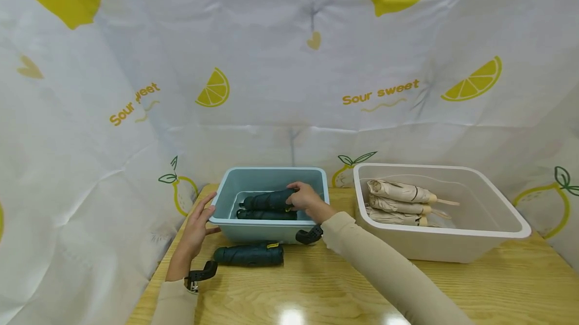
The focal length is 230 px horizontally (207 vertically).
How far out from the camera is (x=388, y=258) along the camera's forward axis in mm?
359

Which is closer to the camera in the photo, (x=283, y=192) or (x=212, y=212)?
(x=212, y=212)

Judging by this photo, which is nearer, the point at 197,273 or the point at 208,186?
the point at 197,273

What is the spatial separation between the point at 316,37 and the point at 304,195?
375mm

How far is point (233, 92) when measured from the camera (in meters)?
0.564

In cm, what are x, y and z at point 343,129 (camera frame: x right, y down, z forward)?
(14.4, -9.8, 60.0)

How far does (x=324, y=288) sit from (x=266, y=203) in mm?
262

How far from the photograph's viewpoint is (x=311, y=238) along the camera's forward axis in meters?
0.461

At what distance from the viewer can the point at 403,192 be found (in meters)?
0.588

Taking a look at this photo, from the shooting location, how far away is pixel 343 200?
714mm

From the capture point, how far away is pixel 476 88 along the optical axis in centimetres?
52.1

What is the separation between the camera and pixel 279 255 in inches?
21.94

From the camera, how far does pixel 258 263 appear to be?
560mm

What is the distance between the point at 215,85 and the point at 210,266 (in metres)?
0.467

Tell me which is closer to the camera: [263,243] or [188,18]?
[188,18]

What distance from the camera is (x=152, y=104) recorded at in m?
0.575

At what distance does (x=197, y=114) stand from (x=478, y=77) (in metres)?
0.691

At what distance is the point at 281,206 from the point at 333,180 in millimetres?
230

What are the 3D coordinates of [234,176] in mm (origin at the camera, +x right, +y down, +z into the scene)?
(-166, 48, 689)

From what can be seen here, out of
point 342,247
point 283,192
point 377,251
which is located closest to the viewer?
point 377,251

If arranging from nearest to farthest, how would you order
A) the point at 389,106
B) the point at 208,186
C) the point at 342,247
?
the point at 342,247 < the point at 389,106 < the point at 208,186

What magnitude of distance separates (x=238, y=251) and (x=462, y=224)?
0.596 metres

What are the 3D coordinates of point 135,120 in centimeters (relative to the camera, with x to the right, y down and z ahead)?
(-36.2, -10.9, 53.3)
